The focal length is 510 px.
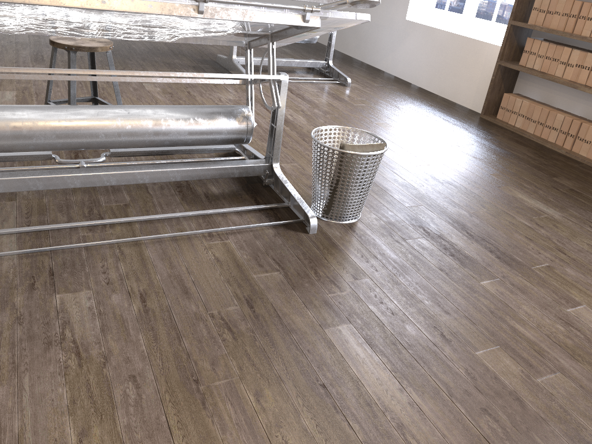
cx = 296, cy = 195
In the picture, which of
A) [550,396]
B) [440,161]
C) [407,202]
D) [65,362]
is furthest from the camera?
[440,161]

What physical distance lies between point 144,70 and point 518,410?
12.8 feet

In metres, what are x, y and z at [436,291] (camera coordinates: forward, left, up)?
(1.96, -0.54, -0.37)

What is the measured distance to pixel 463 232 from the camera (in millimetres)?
2447

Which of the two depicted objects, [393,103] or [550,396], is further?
[393,103]

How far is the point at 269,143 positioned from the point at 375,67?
3.83 metres

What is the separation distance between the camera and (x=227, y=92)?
4.13 metres

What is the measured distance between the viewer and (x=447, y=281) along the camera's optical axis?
2043 millimetres

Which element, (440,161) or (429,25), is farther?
(429,25)

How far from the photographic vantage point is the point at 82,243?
1.89 meters

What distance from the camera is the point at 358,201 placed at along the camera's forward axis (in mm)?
2358

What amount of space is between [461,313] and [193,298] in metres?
0.96

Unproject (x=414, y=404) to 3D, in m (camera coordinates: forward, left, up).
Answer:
(1.44, -0.33, -0.59)

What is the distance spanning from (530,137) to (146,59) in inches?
136

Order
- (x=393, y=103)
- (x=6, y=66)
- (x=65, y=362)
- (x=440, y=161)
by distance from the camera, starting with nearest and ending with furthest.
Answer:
(x=65, y=362)
(x=440, y=161)
(x=6, y=66)
(x=393, y=103)

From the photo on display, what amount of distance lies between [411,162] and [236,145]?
3.65 ft

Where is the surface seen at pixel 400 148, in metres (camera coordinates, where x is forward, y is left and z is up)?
(3.46, -0.71, 0.32)

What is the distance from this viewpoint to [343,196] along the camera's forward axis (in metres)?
2.28

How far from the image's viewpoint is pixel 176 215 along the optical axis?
218 centimetres

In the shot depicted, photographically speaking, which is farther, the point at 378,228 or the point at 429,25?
the point at 429,25

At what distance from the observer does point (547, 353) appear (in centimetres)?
172

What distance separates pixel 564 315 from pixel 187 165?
1688mm

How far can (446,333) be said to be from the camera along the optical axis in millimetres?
1744
